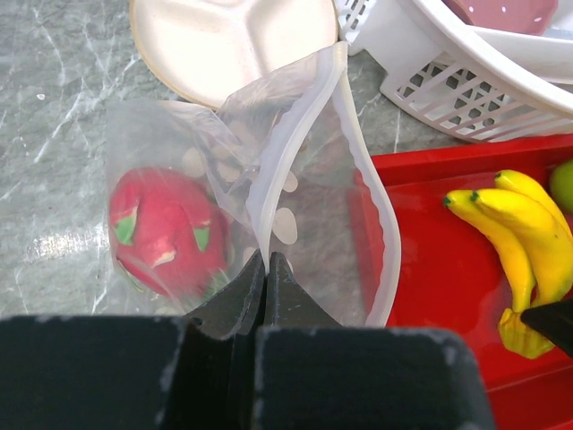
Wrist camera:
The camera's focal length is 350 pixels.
The estimated depth of the spot at pixel x=72, y=234 from the camera is thirty-four centimetres.
The camera is separated from the spot at pixel x=528, y=279 by thirty-six centimetres.
From the lens, the spot at pixel x=529, y=344 is about thirty-six centimetres away.
